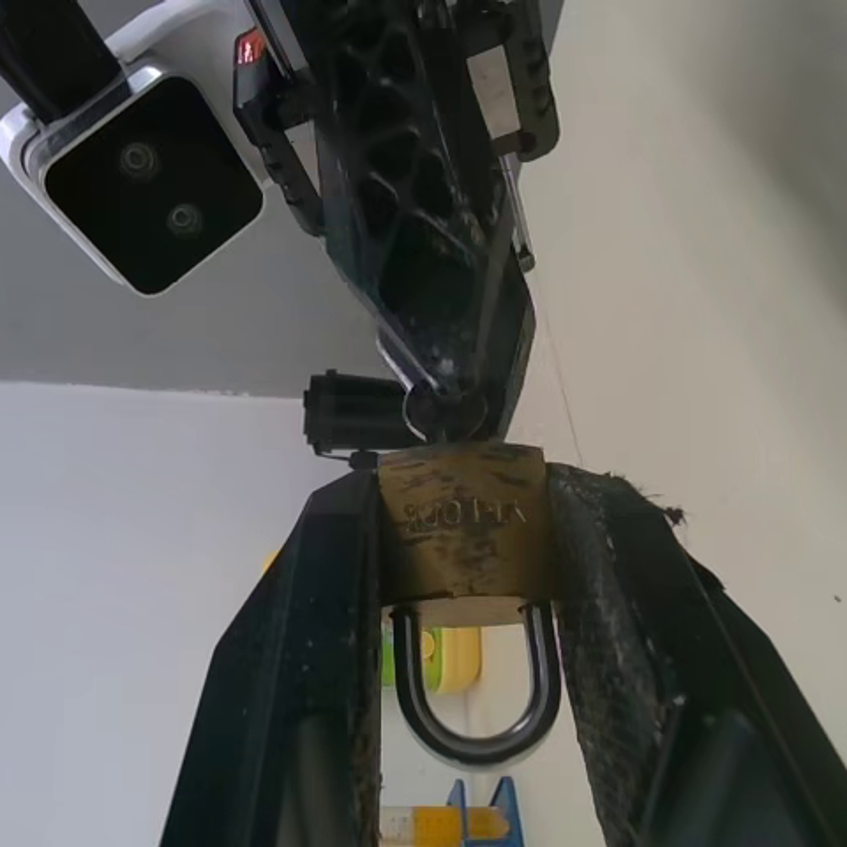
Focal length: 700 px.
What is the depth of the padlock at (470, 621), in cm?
9.5
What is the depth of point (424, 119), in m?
0.094
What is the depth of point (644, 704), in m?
0.062
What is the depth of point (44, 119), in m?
0.156
